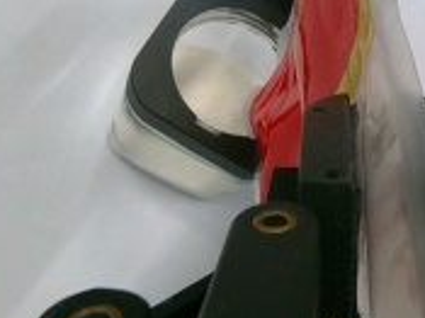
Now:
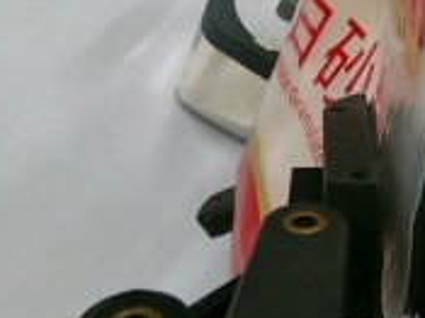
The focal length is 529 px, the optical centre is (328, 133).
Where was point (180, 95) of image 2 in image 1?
[114, 144]
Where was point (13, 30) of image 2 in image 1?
out of view
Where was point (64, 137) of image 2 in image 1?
out of view
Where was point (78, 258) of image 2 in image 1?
out of view
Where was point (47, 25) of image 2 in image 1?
out of view
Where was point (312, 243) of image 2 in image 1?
on the gripper
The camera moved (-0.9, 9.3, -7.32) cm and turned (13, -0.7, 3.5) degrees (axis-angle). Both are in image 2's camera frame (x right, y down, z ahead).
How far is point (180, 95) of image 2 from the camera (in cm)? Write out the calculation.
Same point in image 1: (114, 144)
Lens distortion: small
With the camera's turn undone = (114, 144) rotated by (-13, 0.7, -3.5) degrees = (119, 280)
Disparity in y = 280 - 95 = 185 px
Pixels from centre = 280 - 133 = 147 px
Depth = (focal length · move down - pixels from centre · move ahead) / disparity = (529 · 9.3 - 147 · (-7.32)) / 185 = (4919.7 - (-1076.04)) / 185 = 5995.74 / 185 = 32.4 cm
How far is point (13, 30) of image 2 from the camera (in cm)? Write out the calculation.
Same point in image 1: out of view, so can't triangulate
Estimated depth ≈ 30.6 cm
